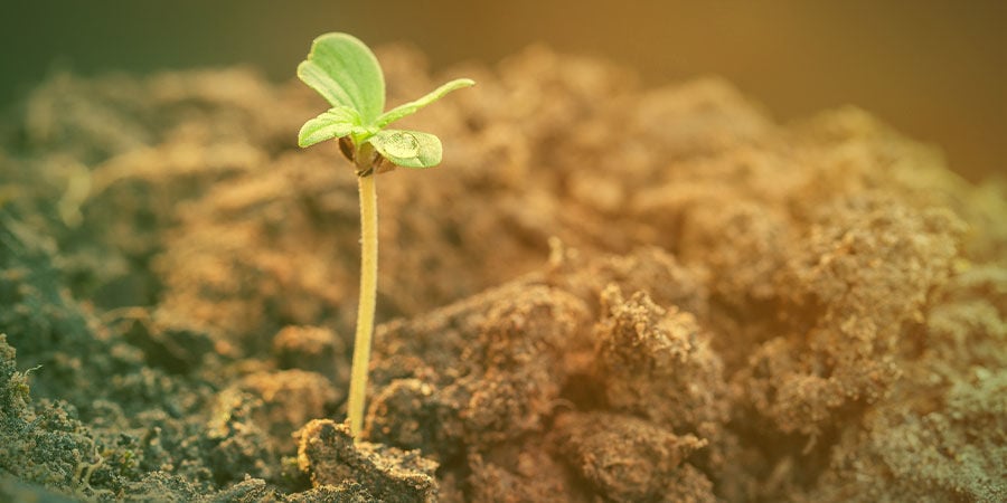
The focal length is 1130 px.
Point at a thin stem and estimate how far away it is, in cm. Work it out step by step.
Position in the image: (365, 302)
Edges: (356, 440), (372, 174)
Size in pixels = sqrt((372 - 356)^2 + (440 - 174)^2) = 266 px
True size ≈ 3.4 cm
Depth = focal length * true size / size in pixels = 1130 * 3.4 / 266 = 14.4 cm
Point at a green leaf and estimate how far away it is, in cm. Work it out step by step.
Position in the image: (421, 102)
Edges: (374, 124), (470, 78)
Size in pixels = sqrt((470 - 374)^2 + (124 - 78)^2) = 106 px
True size ≈ 1.3 cm
Depth = focal length * true size / size in pixels = 1130 * 1.3 / 106 = 13.9 cm
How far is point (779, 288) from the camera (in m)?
0.167
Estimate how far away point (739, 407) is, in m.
0.161
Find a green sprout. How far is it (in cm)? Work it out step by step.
Position in the image: (368, 158)
Edges: (358, 40), (358, 436)
Size in pixels = 436 - 40 = 396 px
True size ≈ 4.9 cm
Depth = focal length * true size / size in pixels = 1130 * 4.9 / 396 = 14.0 cm
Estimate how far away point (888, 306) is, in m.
0.155
